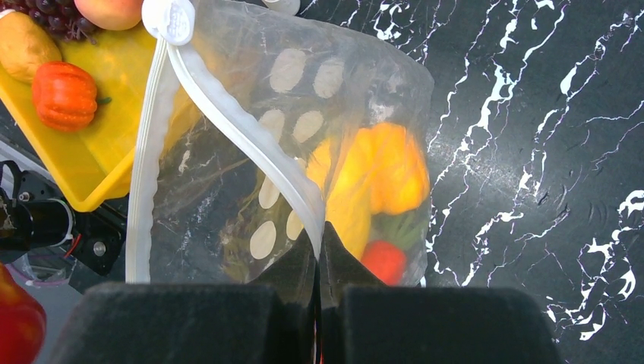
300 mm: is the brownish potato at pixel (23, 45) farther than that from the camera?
yes
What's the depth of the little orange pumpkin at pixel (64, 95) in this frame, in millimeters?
about 389 mm
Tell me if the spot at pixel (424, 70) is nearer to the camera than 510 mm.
yes
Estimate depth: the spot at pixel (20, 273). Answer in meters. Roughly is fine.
about 0.48 m
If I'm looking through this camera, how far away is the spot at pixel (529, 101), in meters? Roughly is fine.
about 0.32 m
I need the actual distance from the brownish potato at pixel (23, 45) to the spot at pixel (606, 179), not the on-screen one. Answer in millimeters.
about 663 mm
